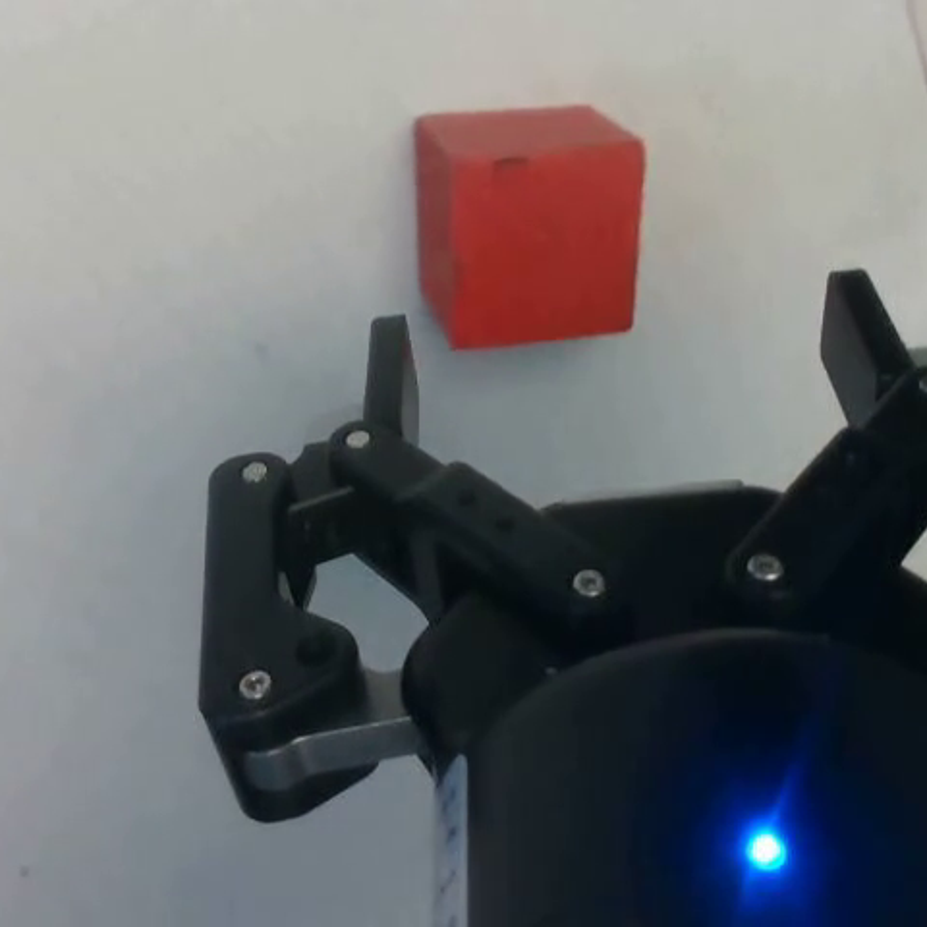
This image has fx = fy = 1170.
Q1. Width across the red cube, please. Measure in cm.
A1. 6.0

Q2. depth of the red cube
Measure in cm.
A2. 28.8

